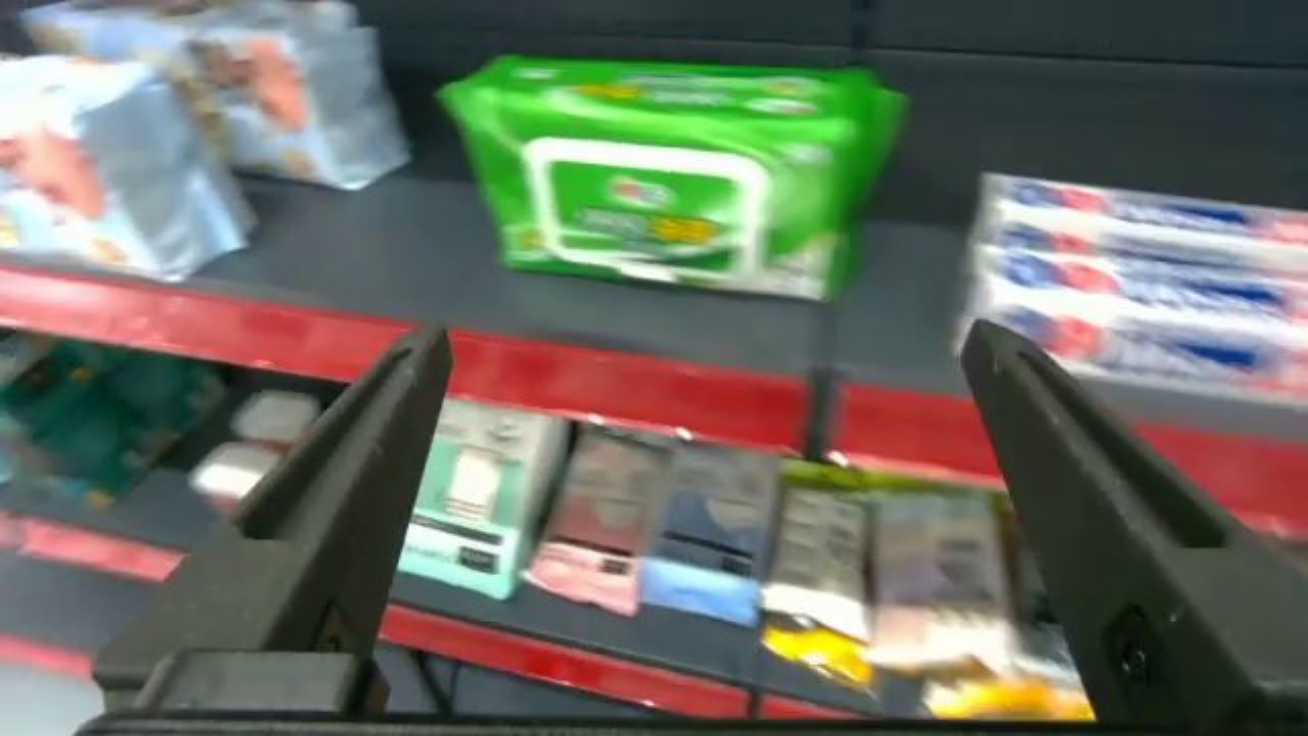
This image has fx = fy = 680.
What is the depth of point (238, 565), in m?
0.075
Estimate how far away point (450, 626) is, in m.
0.689
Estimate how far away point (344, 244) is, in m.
0.422
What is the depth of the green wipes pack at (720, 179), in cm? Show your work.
Physical span: about 19.6 cm
Edge pixels: (476, 170), (868, 185)
Span in pixels = sqrt((868 - 476)^2 + (185 - 170)^2) = 392 px
Depth = focal length * physical span / span in pixels = 680 * 19.6 / 392 = 34.0 cm
